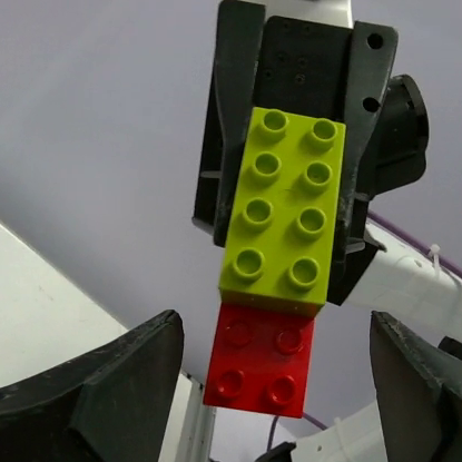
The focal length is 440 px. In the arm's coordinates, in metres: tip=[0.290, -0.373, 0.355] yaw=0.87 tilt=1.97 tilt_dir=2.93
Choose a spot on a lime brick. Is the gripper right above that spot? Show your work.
Lime brick: at (282, 227)
Spot straight below the gripper: (274, 320)
Error right in the image ≈ -0.023 m
Error up in the image ≈ -0.007 m (measured in the arm's xy plane; from this camera angle, the point appears above the landing spot)
Image right, in the arm's axes = (cos(yaw), sin(yaw)) = (cos(0.87), sin(0.87)) = (0.645, 0.764)
Image up, in the arm's axes = (-sin(yaw), cos(yaw)) = (-0.764, 0.645)
Move = error right · image right + error up · image up = -0.023 · (0.645, 0.764) + (-0.007) · (-0.764, 0.645) = (-0.009, -0.022) m
Goal = tip + move = (0.290, -0.373) + (-0.009, -0.022) = (0.281, -0.395) m
Distance to move = √((-0.009)² + (-0.022)²) = 0.024 m
Lined up (within 0.02 m)? 0.024 ≥ 0.02, so no
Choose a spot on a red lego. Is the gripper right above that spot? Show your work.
Red lego: at (257, 373)
Spot straight below the gripper: (274, 320)
Error right in the image ≈ 0.006 m (measured in the arm's xy plane; from this camera angle, the point appears left of the landing spot)
Error up in the image ≈ -0.016 m
Image right, in the arm's axes = (cos(yaw), sin(yaw)) = (cos(0.87), sin(0.87)) = (0.645, 0.764)
Image up, in the arm's axes = (-sin(yaw), cos(yaw)) = (-0.764, 0.645)
Move = error right · image right + error up · image up = 0.006 · (0.645, 0.764) + (-0.016) · (-0.764, 0.645) = (0.016, -0.006) m
Goal = tip + move = (0.290, -0.373) + (0.016, -0.006) = (0.306, -0.379) m
Distance to move = √(0.016² + (-0.006)²) = 0.017 m
Lined up (within 0.02 m)? 0.017 < 0.02, so yes
